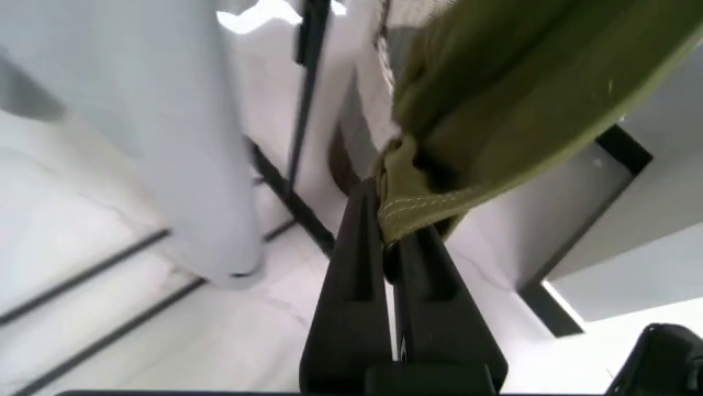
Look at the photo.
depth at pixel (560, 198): 117.4 cm
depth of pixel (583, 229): 113.4 cm
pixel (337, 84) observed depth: 118.0 cm
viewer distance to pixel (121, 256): 77.2 cm
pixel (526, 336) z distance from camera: 90.9 cm
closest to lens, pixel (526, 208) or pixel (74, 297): pixel (74, 297)
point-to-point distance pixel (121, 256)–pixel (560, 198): 126.8 cm
